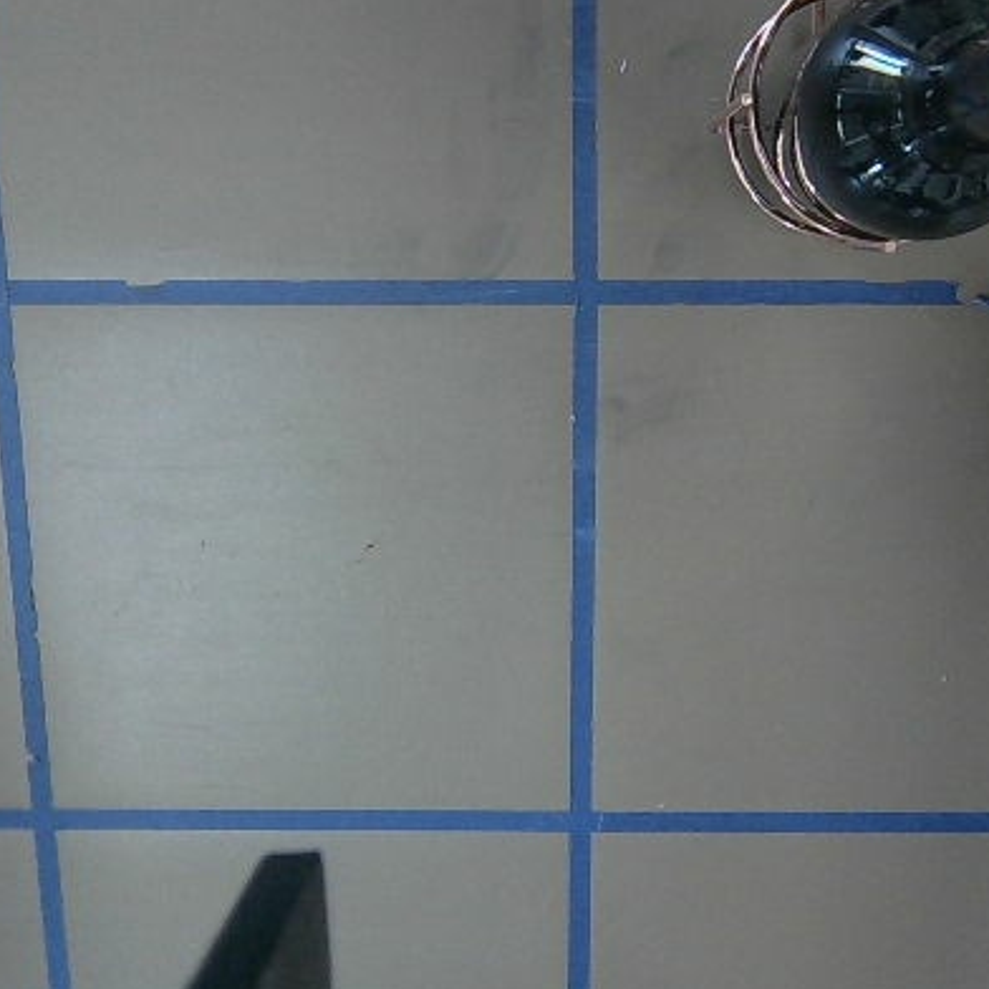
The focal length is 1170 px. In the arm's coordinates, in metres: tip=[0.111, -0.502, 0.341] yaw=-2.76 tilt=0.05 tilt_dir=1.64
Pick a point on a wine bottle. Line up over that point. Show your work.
Wine bottle: at (939, 97)
Spot straight below the gripper: (630, 466)
Offset right in the picture ≈ 0.070 m
Offset up in the picture ≈ 0.121 m
Picture right, in the arm's axes = (cos(yaw), sin(yaw)) = (cos(-2.76), sin(-2.76)) = (-0.928, -0.372)
Picture up, in the arm's axes = (-sin(yaw), cos(yaw)) = (0.372, -0.928)
Move = offset right * picture right + offset up * picture up = 0.070 * (-0.928, -0.372) + 0.121 * (0.372, -0.928) = (-0.020, -0.138) m
New position = tip + move = (0.111, -0.502) + (-0.020, -0.138) = (0.091, -0.640) m
Distance to move = sqrt((-0.020)^2 + (-0.138)^2) = 0.139 m
Already lined up (within 0.02 m)? 0.139 >= 0.02, so no
